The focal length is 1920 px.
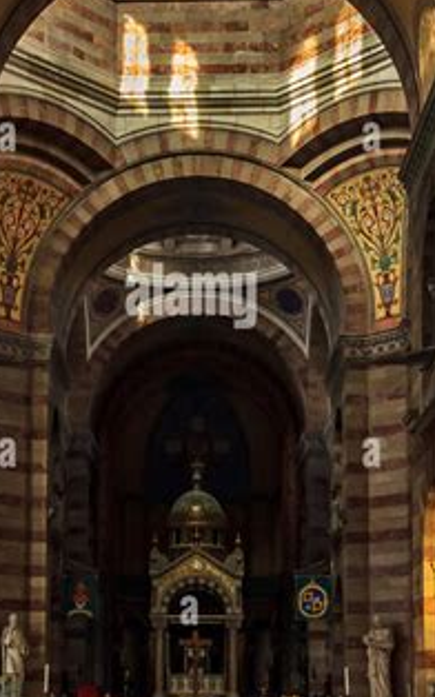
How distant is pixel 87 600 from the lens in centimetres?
5397

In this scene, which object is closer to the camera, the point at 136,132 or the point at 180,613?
the point at 136,132

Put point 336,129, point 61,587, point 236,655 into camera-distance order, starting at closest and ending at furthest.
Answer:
point 336,129 → point 61,587 → point 236,655

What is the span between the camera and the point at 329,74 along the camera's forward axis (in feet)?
135

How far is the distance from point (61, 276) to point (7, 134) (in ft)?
15.5

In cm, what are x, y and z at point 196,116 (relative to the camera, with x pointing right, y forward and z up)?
(-47, 4263, 514)

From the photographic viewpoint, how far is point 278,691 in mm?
65383

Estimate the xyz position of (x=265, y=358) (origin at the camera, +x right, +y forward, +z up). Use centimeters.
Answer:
(156, 6315, -33)

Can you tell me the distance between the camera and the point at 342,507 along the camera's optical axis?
41.4 metres

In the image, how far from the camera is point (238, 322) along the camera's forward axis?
5761 centimetres

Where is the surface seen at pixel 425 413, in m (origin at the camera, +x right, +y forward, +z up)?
(3.08, 28.57, -0.97)

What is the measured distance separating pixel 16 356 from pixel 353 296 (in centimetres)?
732

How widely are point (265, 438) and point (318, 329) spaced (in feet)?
52.6

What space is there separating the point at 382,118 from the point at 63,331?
9310 mm

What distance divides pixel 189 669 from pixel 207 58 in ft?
86.3

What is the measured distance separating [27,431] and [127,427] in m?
27.1

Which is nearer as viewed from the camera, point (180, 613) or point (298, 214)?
point (298, 214)

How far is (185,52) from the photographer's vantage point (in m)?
42.9

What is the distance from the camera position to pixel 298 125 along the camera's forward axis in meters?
41.6

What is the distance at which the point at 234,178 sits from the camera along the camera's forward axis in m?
42.4

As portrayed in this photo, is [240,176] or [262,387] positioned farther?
[262,387]

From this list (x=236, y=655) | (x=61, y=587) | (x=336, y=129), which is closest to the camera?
(x=336, y=129)

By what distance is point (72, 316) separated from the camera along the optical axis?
161 ft
